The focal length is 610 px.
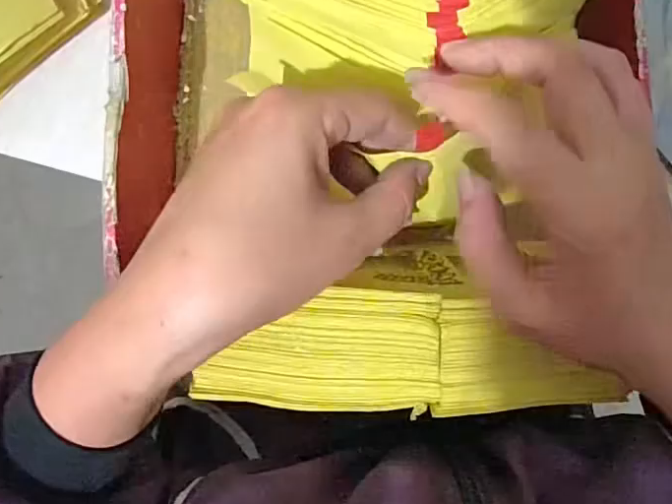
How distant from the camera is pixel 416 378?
10.59 inches

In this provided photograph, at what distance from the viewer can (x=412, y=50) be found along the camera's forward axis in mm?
270

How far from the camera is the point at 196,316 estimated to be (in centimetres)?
19.2

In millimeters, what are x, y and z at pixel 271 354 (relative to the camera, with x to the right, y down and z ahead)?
(-29, 46, 267)

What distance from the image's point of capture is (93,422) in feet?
0.662

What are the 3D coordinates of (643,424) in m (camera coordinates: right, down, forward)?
(0.157, 0.085, 0.270)

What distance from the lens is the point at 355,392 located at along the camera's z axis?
26.9cm

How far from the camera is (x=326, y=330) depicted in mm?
268

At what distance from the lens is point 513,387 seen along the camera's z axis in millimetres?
268

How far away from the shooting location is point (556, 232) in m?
0.199

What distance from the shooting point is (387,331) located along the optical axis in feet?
0.880
